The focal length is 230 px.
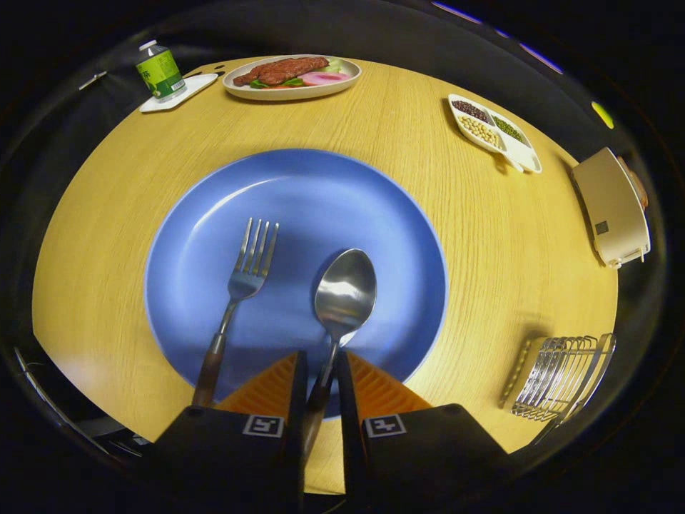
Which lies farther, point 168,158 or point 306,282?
point 168,158

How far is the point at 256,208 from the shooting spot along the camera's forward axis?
16.7 centimetres

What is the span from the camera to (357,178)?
170 mm

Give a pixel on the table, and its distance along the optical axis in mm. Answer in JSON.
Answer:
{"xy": [491, 235], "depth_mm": 196}

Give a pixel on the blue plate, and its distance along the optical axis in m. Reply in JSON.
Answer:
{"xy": [292, 185], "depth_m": 0.175}

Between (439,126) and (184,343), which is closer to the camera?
(184,343)

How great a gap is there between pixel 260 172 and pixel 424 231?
13.3 centimetres

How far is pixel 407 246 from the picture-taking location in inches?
6.58

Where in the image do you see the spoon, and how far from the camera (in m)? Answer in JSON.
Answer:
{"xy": [343, 296], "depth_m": 0.153}

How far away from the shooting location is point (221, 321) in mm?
143

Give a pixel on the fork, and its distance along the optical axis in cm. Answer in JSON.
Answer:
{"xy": [242, 285], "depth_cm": 15.1}

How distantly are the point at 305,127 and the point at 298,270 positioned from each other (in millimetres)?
183

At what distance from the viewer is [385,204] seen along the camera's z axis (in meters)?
0.17

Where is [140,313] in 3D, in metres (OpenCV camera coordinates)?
(-0.176, 0.055, 0.143)

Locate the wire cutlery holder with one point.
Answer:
[559,375]

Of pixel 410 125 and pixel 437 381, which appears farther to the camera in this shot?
pixel 410 125

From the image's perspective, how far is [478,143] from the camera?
0.756ft

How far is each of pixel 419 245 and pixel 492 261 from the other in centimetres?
9.1

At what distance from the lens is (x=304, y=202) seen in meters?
0.17

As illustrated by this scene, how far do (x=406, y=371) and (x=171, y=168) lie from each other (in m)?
0.30

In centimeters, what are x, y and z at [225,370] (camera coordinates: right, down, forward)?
(-7.9, 9.0, 12.8)

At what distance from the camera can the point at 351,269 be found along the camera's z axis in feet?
0.52
